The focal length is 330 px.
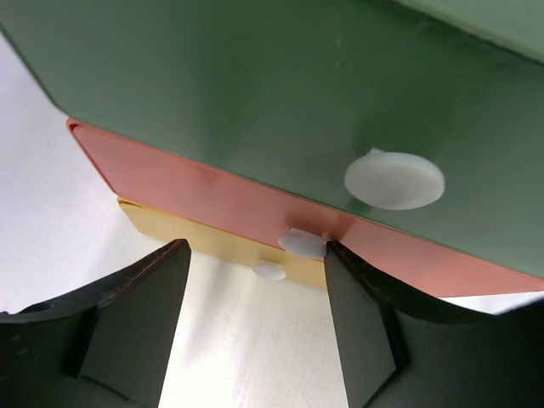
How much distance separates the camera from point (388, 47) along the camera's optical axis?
0.053 metres

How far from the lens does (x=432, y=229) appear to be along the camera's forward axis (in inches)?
4.24

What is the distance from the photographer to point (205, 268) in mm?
233

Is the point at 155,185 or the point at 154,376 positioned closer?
the point at 154,376

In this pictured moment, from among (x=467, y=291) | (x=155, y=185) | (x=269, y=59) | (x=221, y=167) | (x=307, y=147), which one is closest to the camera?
(x=269, y=59)

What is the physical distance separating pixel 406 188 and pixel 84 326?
76 millimetres

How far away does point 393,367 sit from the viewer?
67 mm

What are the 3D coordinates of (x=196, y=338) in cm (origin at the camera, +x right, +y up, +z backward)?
(-4.7, -8.5, -21.8)

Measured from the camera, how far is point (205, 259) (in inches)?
9.23

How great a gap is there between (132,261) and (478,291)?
20.3 centimetres

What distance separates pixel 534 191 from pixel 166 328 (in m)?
0.117

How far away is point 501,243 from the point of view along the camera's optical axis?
0.104 metres

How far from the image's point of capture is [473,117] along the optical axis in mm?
61

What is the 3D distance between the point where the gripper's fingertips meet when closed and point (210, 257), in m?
0.095

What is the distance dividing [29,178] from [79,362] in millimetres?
210

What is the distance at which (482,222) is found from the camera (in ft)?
0.313

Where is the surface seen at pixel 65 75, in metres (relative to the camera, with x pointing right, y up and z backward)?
(-0.050, 0.033, -0.080)

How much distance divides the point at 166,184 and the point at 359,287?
0.081m

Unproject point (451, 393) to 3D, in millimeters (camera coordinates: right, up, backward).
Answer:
(29, -29, -52)

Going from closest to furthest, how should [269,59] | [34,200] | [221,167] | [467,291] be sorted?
[269,59]
[221,167]
[467,291]
[34,200]

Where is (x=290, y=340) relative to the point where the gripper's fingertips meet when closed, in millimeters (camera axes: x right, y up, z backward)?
(21, -74, -81)

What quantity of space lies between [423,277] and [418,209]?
69 mm

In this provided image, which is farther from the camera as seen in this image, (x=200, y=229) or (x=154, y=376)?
(x=200, y=229)

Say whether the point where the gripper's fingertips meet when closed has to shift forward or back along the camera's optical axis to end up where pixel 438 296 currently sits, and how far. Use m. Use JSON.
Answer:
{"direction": "forward", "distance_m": 0.025}

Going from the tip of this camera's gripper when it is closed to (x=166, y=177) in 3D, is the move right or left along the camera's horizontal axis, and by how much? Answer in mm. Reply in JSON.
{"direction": "left", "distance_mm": 32}

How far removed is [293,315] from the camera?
237 mm

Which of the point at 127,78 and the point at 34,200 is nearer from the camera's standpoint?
the point at 127,78
